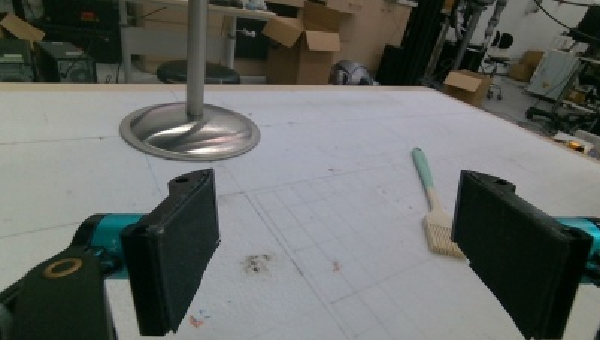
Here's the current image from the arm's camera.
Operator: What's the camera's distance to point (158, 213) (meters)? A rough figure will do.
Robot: It's 0.07 meters away.
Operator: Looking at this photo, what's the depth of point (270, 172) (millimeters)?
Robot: That's 325 millimeters.
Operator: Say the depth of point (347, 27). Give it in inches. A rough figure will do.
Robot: 117 inches from the camera.
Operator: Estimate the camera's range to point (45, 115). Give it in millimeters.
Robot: 346 millimeters or so.
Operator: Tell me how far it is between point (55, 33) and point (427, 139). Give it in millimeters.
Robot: Around 3034 millimeters.
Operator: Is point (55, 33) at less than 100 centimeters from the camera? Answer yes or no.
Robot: No
